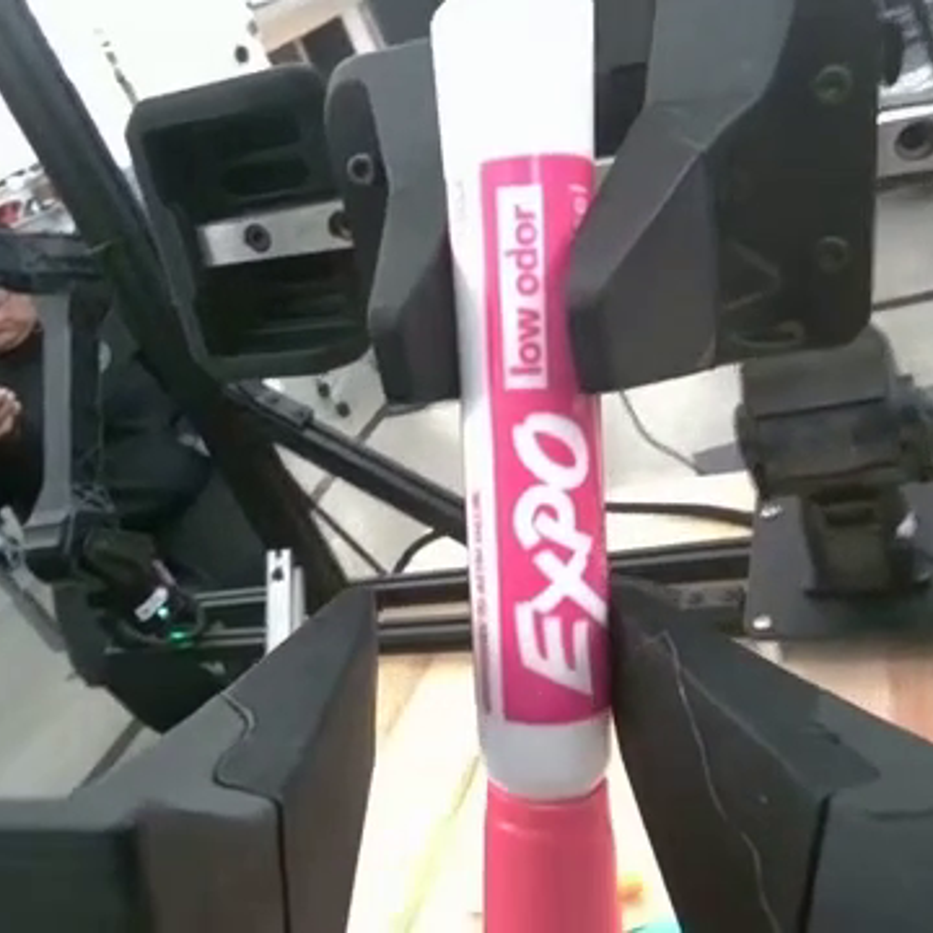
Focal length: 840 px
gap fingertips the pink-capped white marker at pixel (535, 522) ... 2 centimeters.
